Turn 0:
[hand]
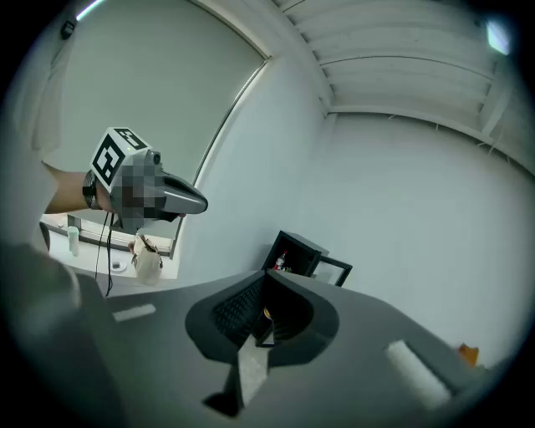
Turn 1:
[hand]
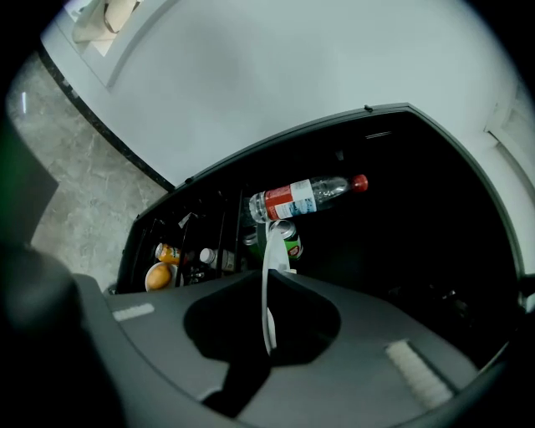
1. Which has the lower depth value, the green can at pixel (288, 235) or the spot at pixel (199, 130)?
The green can at pixel (288, 235)
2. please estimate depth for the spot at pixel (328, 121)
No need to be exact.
170 mm
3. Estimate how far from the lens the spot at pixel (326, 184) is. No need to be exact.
209 mm
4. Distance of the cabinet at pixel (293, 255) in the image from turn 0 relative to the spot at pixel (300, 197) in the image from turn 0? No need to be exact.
694 mm
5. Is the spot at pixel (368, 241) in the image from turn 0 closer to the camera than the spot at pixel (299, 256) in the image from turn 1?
No
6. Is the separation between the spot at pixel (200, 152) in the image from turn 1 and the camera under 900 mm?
Yes
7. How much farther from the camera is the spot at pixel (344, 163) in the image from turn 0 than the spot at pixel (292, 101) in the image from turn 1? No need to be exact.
884 mm
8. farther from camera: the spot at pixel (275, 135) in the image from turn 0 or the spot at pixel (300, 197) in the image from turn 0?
The spot at pixel (300, 197) in the image from turn 0
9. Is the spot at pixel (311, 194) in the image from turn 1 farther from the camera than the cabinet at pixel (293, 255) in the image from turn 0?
No
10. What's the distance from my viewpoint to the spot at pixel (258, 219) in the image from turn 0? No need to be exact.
1236 mm
